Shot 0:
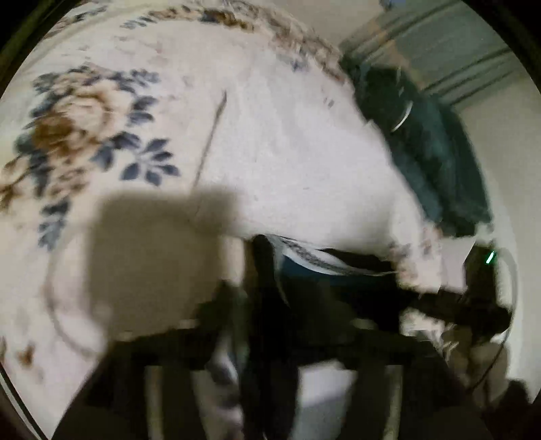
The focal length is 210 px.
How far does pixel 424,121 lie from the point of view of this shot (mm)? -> 431 millimetres
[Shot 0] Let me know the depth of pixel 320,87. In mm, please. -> 367 millimetres
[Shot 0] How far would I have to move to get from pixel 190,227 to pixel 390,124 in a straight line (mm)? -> 554 millimetres
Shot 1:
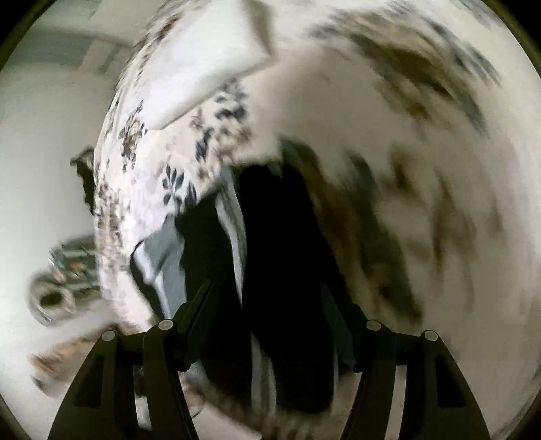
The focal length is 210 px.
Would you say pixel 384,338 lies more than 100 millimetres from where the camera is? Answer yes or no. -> no
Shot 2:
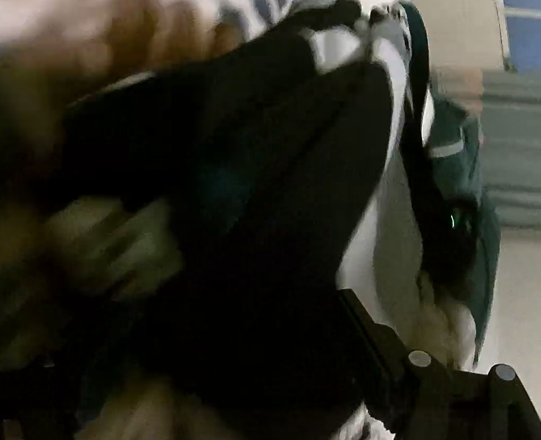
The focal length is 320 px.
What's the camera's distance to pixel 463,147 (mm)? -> 682 millimetres
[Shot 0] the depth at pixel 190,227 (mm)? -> 149 millimetres
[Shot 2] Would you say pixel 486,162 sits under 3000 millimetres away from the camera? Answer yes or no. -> yes
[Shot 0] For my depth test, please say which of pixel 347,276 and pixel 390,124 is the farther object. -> pixel 390,124
